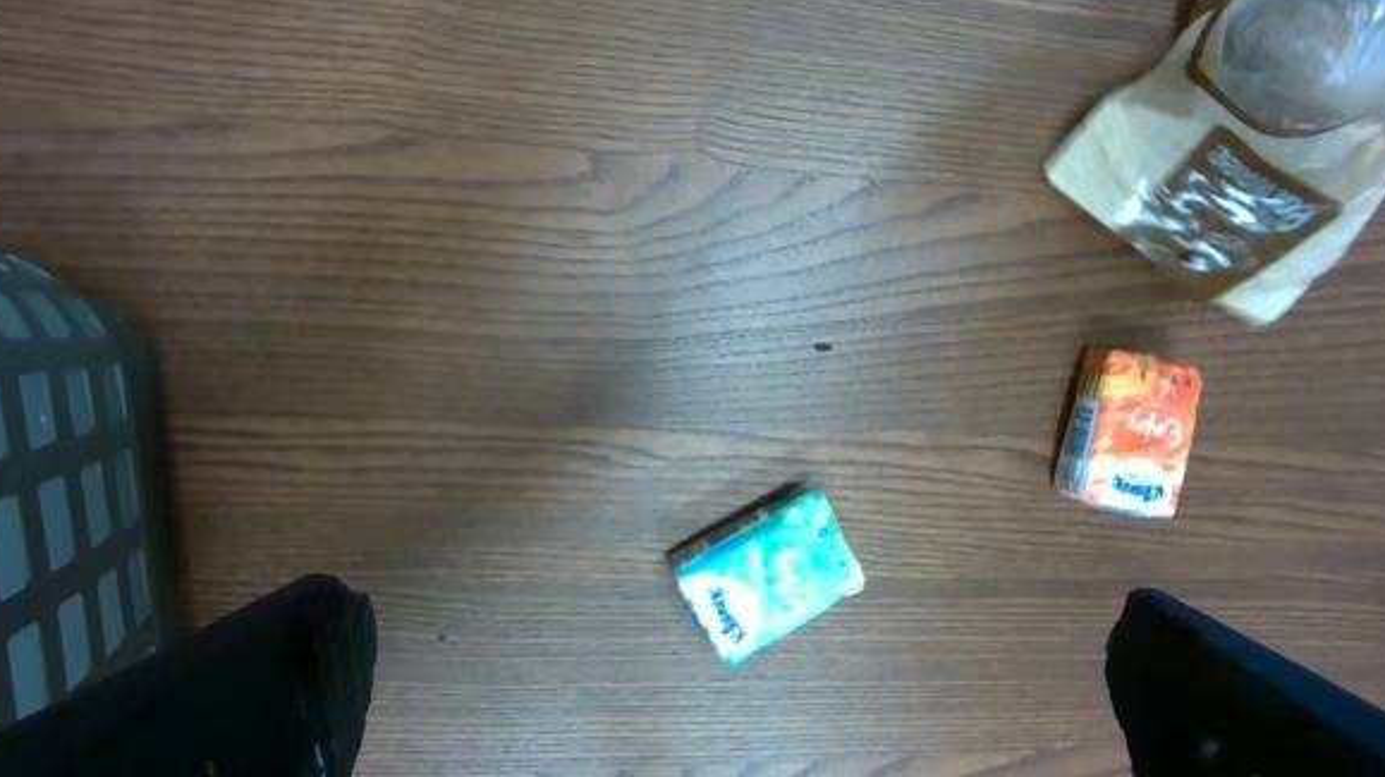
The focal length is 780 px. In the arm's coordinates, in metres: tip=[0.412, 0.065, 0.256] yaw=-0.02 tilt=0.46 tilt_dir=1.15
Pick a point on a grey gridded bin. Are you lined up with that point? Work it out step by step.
Grey gridded bin: at (68, 553)
Spot straight below the gripper: (624, 400)
Gap right in the picture ≈ -0.170 m
Gap up in the picture ≈ -0.034 m
Picture right, in the arm's axes = (cos(yaw), sin(yaw)) = (cos(-0.02), sin(-0.02)) = (1.000, -0.020)
Picture up, in the arm's axes = (-sin(yaw), cos(yaw)) = (0.020, 1.000)
Move = gap right × picture right + gap up × picture up = -0.170 × (1.000, -0.020) + (-0.034) × (0.020, 1.000) = (-0.171, -0.031) m
New position = tip + move = (0.412, 0.065) + (-0.171, -0.031) = (0.241, 0.034) m
Length of the move = √((-0.171)² + (-0.031)²) = 0.174 m
Lined up (within 0.02 m)? 0.174 ≥ 0.02, so no
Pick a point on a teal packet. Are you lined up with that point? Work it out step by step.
Teal packet: at (769, 570)
Spot straight below the gripper: (624, 400)
Gap right in the picture ≈ 0.062 m
Gap up in the picture ≈ -0.073 m
Picture right, in the arm's axes = (cos(yaw), sin(yaw)) = (cos(-0.02), sin(-0.02)) = (1.000, -0.020)
Picture up, in the arm's axes = (-sin(yaw), cos(yaw)) = (0.020, 1.000)
Move = gap right × picture right + gap up × picture up = 0.062 × (1.000, -0.020) + (-0.073) × (0.020, 1.000) = (0.061, -0.074) m
New position = tip + move = (0.412, 0.065) + (0.061, -0.074) = (0.473, -0.009) m
Length of the move = √(0.061² + (-0.074)²) = 0.096 m
Lined up (within 0.02 m)? 0.096 ≥ 0.02, so no
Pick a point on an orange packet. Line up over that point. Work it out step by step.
Orange packet: at (1120, 469)
Spot straight below the gripper: (624, 400)
Gap right in the picture ≈ 0.233 m
Gap up in the picture ≈ -0.033 m
Picture right, in the arm's axes = (cos(yaw), sin(yaw)) = (cos(-0.02), sin(-0.02)) = (1.000, -0.020)
Picture up, in the arm's axes = (-sin(yaw), cos(yaw)) = (0.020, 1.000)
Move = gap right × picture right + gap up × picture up = 0.233 × (1.000, -0.020) + (-0.033) × (0.020, 1.000) = (0.232, -0.038) m
New position = tip + move = (0.412, 0.065) + (0.232, -0.038) = (0.644, 0.027) m
Length of the move = √(0.232² + (-0.038)²) = 0.235 m
Lined up before the move (within 0.02 m)? 0.235 ≥ 0.02, so no
